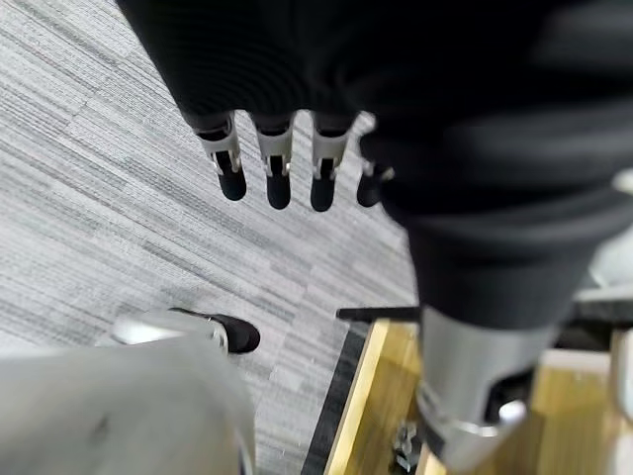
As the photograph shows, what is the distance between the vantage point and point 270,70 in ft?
0.234

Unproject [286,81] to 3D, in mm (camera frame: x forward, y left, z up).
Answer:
(77, 9, 43)

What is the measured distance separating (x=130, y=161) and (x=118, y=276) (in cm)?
21.2

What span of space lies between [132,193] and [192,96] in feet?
1.863

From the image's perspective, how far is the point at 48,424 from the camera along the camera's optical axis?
0.123m

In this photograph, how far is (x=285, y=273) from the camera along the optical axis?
661mm

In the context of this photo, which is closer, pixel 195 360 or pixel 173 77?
pixel 173 77

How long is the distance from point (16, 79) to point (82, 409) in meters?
0.670

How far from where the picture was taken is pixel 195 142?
24.60 inches

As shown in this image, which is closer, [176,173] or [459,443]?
[459,443]

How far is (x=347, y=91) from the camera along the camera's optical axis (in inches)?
2.51

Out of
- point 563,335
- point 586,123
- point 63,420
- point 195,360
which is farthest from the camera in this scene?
point 563,335

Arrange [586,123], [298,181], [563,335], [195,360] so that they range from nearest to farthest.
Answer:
[586,123] → [195,360] → [563,335] → [298,181]

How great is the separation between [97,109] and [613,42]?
2.383 feet

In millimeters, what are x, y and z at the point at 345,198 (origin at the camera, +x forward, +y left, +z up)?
(764, -54, 144)

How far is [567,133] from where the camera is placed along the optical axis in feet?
0.138

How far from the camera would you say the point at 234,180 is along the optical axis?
18.2 cm

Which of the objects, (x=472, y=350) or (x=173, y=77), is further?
(x=173, y=77)

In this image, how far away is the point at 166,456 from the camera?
148mm

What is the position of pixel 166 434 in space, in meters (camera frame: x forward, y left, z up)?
(0.153, 0.078, -0.088)

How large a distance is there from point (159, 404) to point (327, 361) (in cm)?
53.9

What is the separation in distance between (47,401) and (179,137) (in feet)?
1.953

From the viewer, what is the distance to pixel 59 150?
524 millimetres
